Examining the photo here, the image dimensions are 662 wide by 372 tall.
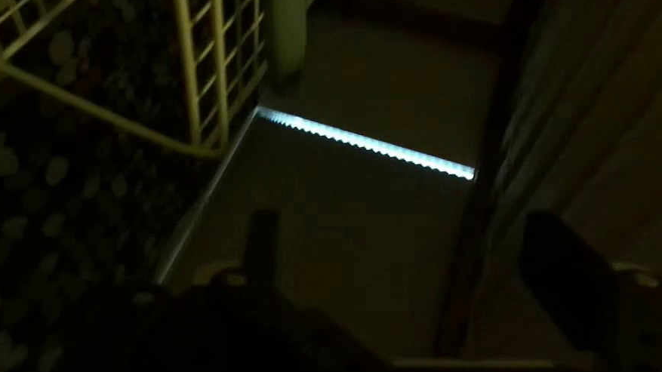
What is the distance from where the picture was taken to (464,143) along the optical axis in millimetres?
1441

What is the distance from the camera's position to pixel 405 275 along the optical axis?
124.1 centimetres

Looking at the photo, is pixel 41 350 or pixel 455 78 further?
pixel 455 78

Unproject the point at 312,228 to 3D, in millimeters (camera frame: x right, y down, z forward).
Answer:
(-43, 99, 1295)

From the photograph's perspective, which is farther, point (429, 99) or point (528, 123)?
point (429, 99)

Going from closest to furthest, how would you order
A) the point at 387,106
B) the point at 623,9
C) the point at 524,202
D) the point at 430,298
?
the point at 623,9
the point at 524,202
the point at 430,298
the point at 387,106

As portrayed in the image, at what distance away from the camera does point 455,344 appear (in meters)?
1.110

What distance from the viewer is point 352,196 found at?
1340 mm

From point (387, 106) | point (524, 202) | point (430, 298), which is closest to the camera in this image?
point (524, 202)

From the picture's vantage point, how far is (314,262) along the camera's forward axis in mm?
1251

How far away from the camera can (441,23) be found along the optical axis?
164.4cm

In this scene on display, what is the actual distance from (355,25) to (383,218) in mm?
652

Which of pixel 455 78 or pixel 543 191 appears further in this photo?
pixel 455 78

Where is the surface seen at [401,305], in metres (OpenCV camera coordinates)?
(0.149, 0.258, 1.207)

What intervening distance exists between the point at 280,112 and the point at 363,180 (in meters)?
0.303

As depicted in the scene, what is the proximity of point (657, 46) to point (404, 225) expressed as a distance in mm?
769

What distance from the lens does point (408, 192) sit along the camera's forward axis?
1.350 metres

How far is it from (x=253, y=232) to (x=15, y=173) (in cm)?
66.3

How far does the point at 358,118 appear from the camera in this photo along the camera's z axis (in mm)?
1470

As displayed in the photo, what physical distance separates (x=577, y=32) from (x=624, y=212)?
1.849ft

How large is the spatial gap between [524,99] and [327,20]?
65.0cm

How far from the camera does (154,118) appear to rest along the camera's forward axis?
0.993 metres

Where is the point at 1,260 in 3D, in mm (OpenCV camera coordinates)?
(-430, 98, 702)
